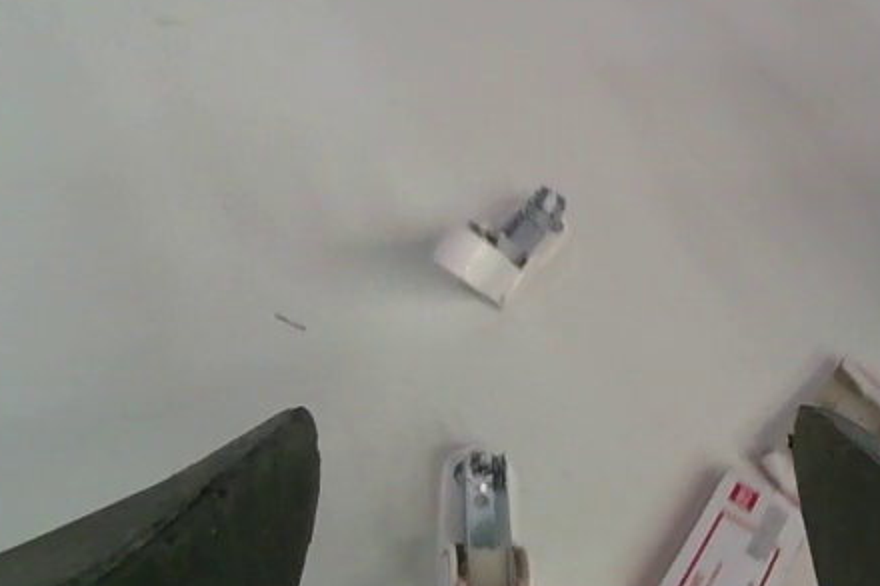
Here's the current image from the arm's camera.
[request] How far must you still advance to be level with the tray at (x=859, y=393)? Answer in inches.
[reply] 5.6 in.
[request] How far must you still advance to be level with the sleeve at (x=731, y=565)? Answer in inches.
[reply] 1.9 in.
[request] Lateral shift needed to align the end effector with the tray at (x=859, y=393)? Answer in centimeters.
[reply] Right 13.4 cm.
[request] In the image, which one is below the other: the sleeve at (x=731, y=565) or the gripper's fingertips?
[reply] The sleeve at (x=731, y=565).
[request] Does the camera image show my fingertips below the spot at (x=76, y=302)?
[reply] Yes.
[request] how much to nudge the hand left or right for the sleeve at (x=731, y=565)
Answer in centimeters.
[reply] Right 6.0 cm.
